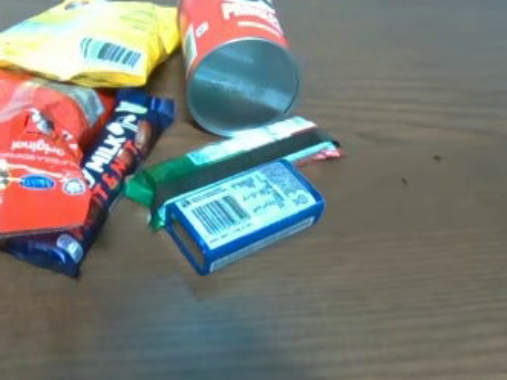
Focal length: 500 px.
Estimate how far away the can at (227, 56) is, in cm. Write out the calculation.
True size ≈ 5.8 cm
Opposite edges: (186, 61), (288, 50)
Size in the image = √((288 − 186)² + (61 − 50)²) = 103 px
Distance from the camera = focal length × true size ÷ size in the image = 500 × 5.8 ÷ 103 = 28.2 cm
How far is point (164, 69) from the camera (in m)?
0.362
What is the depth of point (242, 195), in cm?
26.1
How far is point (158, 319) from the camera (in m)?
0.237
